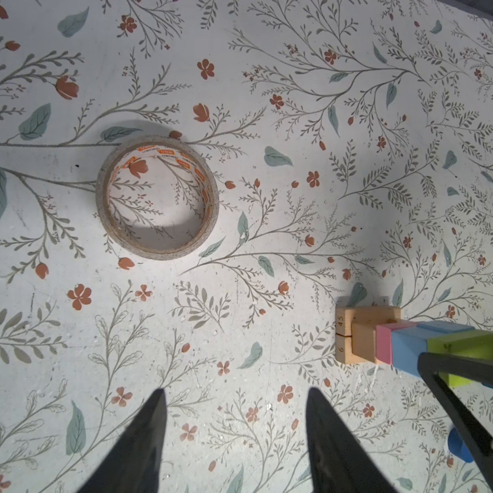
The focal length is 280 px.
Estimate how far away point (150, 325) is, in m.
0.23
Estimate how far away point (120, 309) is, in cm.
21.9
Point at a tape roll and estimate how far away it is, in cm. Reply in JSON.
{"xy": [158, 198], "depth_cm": 23.4}
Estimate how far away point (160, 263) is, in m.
0.23
